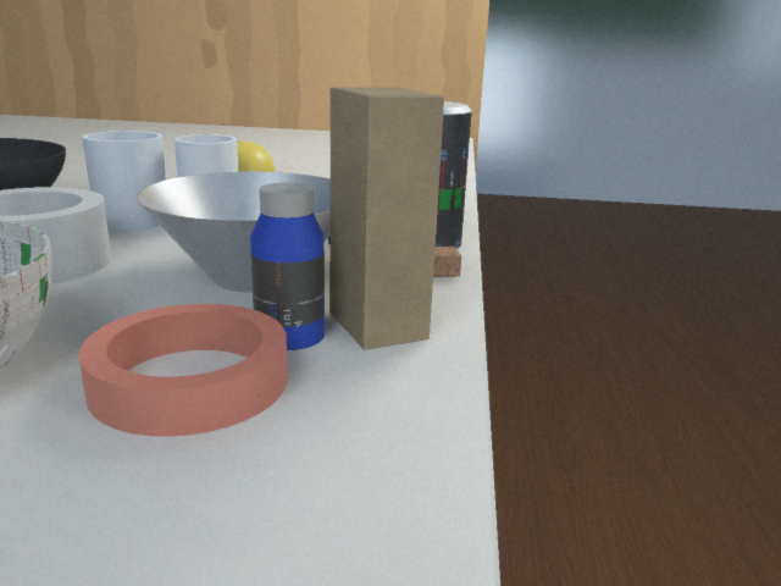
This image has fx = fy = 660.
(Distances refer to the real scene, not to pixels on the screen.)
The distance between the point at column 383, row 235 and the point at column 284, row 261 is 0.056 m.
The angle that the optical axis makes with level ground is 21°.
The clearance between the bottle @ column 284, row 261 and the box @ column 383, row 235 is 0.013 m.
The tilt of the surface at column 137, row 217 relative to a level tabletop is 84°.
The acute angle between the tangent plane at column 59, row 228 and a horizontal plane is 90°.
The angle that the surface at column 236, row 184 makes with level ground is 55°.
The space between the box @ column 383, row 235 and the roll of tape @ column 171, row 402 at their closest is 0.049 m.
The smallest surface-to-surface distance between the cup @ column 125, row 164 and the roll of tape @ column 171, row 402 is 0.252 m.
